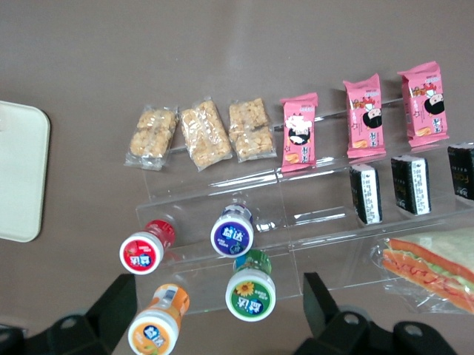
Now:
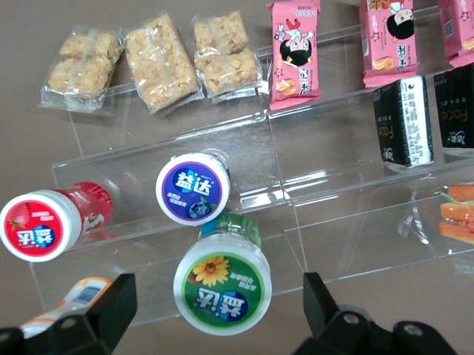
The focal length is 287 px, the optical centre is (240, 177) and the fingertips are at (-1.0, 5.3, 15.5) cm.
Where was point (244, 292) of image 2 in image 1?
[261, 300]
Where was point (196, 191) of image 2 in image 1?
[234, 238]
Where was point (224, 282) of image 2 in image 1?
[251, 295]
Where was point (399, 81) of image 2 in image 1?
[361, 171]
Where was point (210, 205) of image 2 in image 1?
[242, 246]
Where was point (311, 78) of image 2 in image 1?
[309, 153]
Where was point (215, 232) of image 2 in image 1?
[246, 266]
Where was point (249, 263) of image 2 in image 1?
[264, 286]
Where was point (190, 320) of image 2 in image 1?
[233, 313]
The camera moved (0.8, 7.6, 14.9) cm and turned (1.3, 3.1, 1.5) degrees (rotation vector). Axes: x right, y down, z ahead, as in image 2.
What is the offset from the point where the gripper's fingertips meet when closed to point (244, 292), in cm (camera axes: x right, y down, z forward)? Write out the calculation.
Same point in image 1: (261, 300)
Lens distortion: small
With the camera's turn undone = (261, 300) rotated by (-1.3, -3.1, -1.5) degrees = (249, 307)
Parallax in y = 307 - 292 = 15 px
Pixels from centre = 307 - 177 = 130 px
Depth = (focal length × move down - pixels from centre × move ahead) / parallax = (287 × 7.6 - 130 × 14.9) / 15 = (2181.2 - 1937) / 15 = 244.2 / 15 = 16.3 cm
Right of the camera = (x - centre x) × depth / focal length = (244 - 240) × 16.3 / 287 = 0.2 cm
Down from the camera = (y - centre y) × depth / focal length = (292 - 177) × 16.3 / 287 = 6.5 cm
Offset = (right, down, depth) - fingertips = (0.2, 6.5, 16.3) - (-1.0, 5.3, 15.5) = (1.2, 1.2, 0.8) cm
Would closing now pinch that exact spot? maybe
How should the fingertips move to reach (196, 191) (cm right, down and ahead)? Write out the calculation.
Same point in image 1: (234, 238)
Lens distortion: small
With the camera's turn undone = (234, 238) rotated by (-1.3, -3.1, -1.5) degrees = (220, 245)
Parallax in y = 245 - 191 = 54 px
Pixels from centre = 245 - 177 = 68 px
Depth = (focal length × move down - pixels from centre × move ahead) / parallax = (287 × 7.6 - 68 × 14.9) / 54 = (2181.2 - 1013.2) / 54 = 1168 / 54 = 21.6 cm
Right of the camera = (x - centre x) × depth / focal length = (196 - 240) × 21.6 / 287 = -3.3 cm
Down from the camera = (y - centre y) × depth / focal length = (191 - 177) × 21.6 / 287 = 1.1 cm
Offset = (right, down, depth) - fingertips = (-3.3, 1.1, 21.6) - (-1.0, 5.3, 15.5) = (-2.3, -4.2, 6.1) cm
Would closing now pinch that exact spot? no
